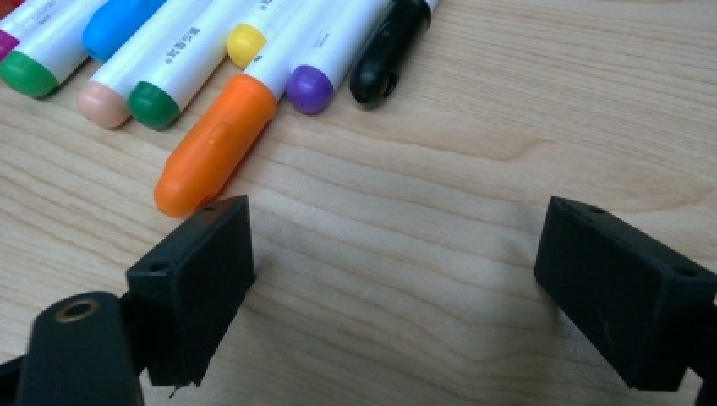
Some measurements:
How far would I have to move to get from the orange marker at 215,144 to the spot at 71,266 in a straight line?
5.4 cm

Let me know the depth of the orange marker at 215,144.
10.6 cm

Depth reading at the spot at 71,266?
10.5 cm

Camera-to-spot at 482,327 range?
9.6 cm

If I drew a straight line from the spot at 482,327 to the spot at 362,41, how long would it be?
10.2 cm

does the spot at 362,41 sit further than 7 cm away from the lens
yes

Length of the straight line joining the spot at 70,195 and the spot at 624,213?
17.2 cm

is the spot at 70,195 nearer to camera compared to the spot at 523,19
yes

